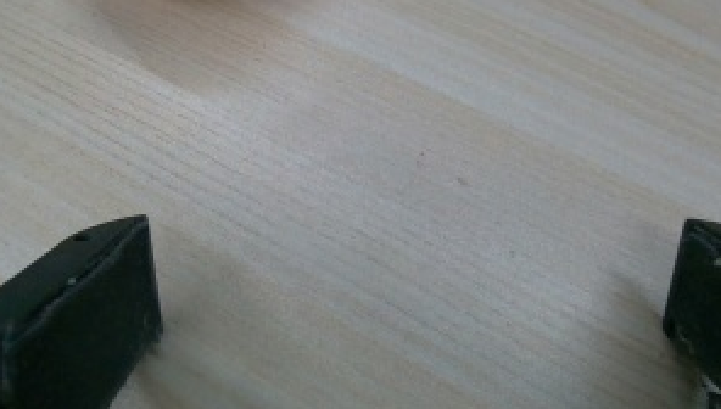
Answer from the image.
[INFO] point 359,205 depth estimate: 4 inches
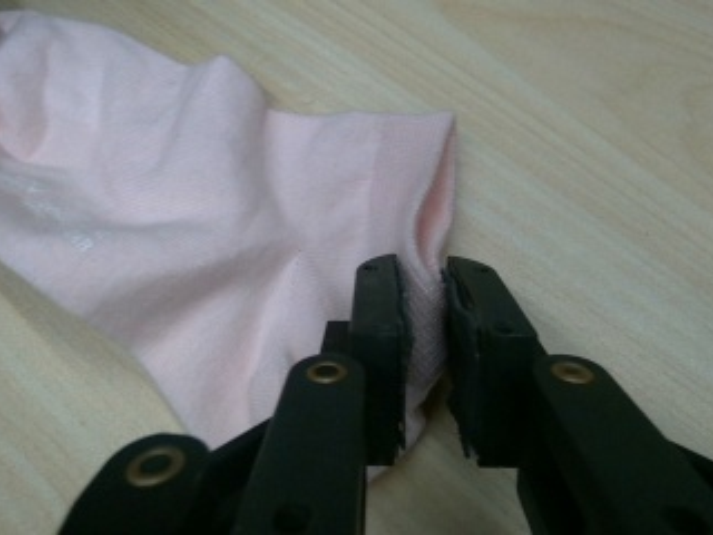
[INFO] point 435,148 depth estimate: 4 inches
